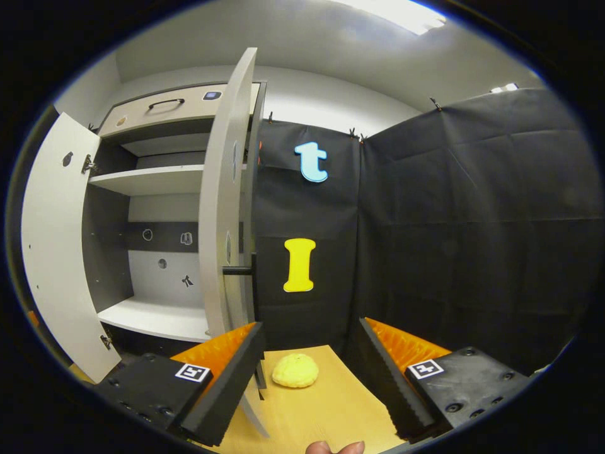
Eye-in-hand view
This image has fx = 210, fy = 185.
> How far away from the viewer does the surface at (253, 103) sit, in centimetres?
42.6 cm
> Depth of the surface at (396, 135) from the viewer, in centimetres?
95.8 cm
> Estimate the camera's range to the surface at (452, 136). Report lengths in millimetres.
610 mm
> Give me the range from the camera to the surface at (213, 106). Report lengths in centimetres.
39.9 cm
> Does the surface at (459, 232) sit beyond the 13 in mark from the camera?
Yes
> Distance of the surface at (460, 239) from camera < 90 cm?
Yes
